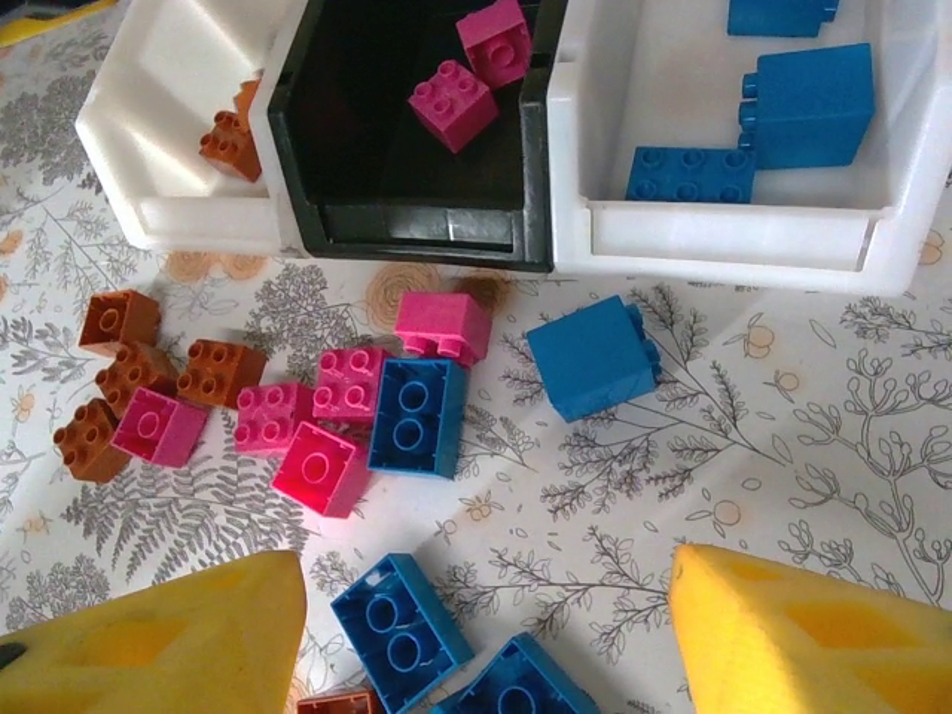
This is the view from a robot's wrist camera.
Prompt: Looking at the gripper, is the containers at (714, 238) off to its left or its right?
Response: Right

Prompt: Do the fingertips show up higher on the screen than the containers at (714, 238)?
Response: No

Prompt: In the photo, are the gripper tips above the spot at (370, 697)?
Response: Yes

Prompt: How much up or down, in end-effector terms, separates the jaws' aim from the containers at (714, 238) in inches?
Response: Up: 0.9 inches

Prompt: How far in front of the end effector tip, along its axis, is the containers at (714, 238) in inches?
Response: 5.2 inches

